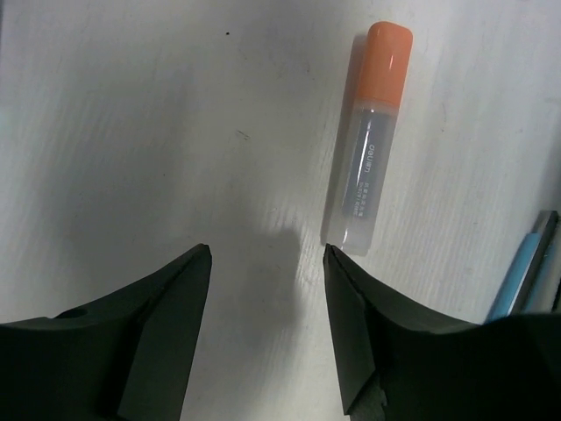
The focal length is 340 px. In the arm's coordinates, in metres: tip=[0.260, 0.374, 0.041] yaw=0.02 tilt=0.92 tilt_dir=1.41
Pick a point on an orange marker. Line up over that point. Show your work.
Orange marker: pixel (372, 131)
Spot straight below the gripper: (256, 248)
Gap right in the image ≈ 0.055 m
Gap up in the image ≈ 0.060 m
Image right, in the arm's axes = (cos(yaw), sin(yaw)) = (cos(0.02), sin(0.02)) = (1.000, 0.020)
Image up, in the arm's axes = (-sin(yaw), cos(yaw)) = (-0.020, 1.000)
Move = gap right × image right + gap up × image up = 0.055 × (1.000, 0.020) + 0.060 × (-0.020, 1.000) = (0.054, 0.061) m
Target = tip + move = (0.260, 0.374) + (0.054, 0.061) = (0.314, 0.435) m
Distance to move = √(0.054² + 0.061²) = 0.081 m
Lined up before the move (within 0.02 m)? 0.081 ≥ 0.02, so no
